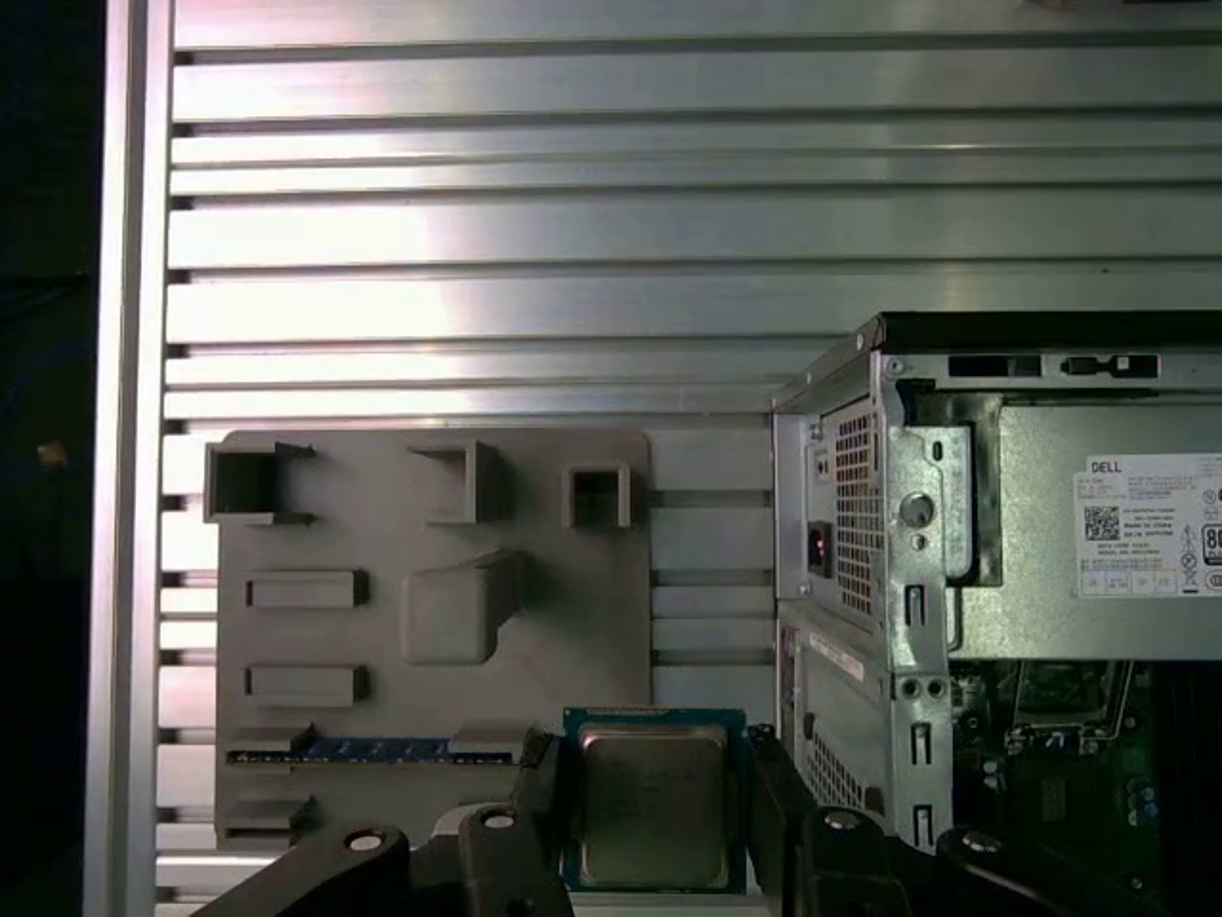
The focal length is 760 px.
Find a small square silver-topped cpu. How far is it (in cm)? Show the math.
Pixel: (655, 807)
Endpoints: (583, 806), (728, 806)
Size in the image = 728 - 583 = 145 px
Actual size ≈ 2.9 cm
Depth = focal length · actual size / size in the image = 760 · 2.9 / 145 = 15.2 cm
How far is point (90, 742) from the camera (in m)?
0.39
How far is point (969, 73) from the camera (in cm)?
39.1
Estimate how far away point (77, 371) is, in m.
1.26
